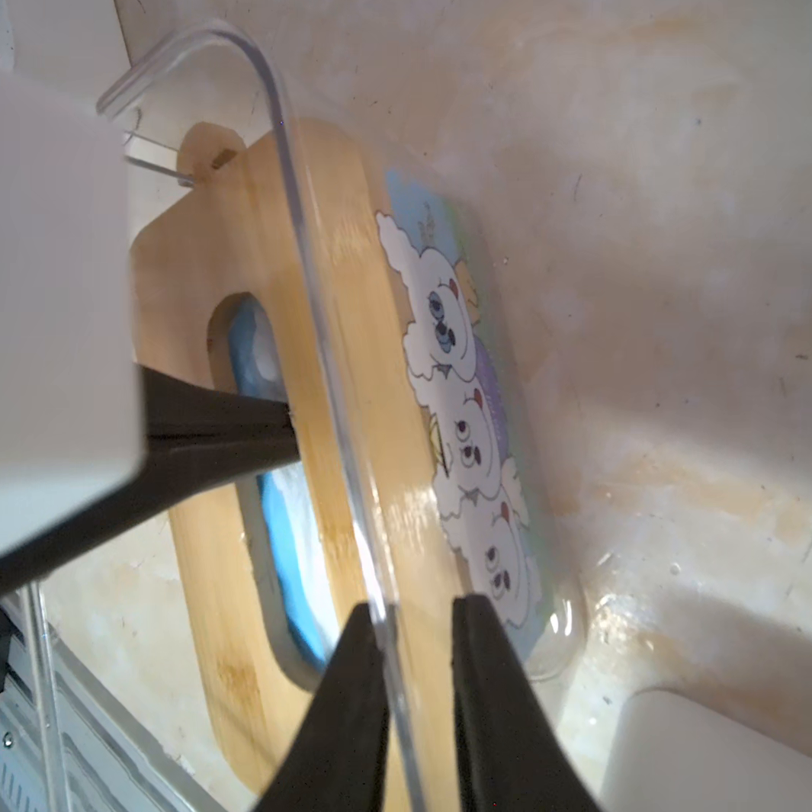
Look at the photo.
After going 100 mm forward, am I still short of the cartoon-printed pack @ 454,371? Reply YES or NO. NO.
how much do i slide the jaws over and up or down so they're lined up on the cartoon-printed pack @ 454,371
[millimetres] Move 10 mm to the right and 17 mm up to align with the cartoon-printed pack @ 454,371.
